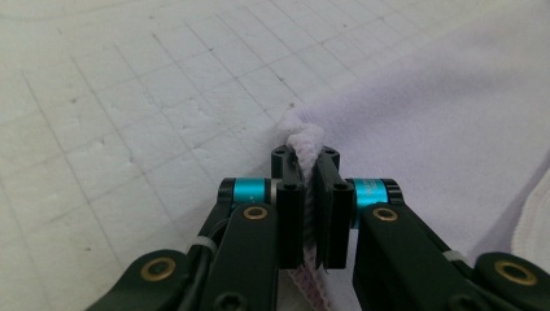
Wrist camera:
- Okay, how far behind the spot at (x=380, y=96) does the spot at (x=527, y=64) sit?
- 5.3 centimetres
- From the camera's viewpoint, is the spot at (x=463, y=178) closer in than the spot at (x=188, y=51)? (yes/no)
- Yes
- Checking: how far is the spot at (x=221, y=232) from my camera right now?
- 7.2 centimetres
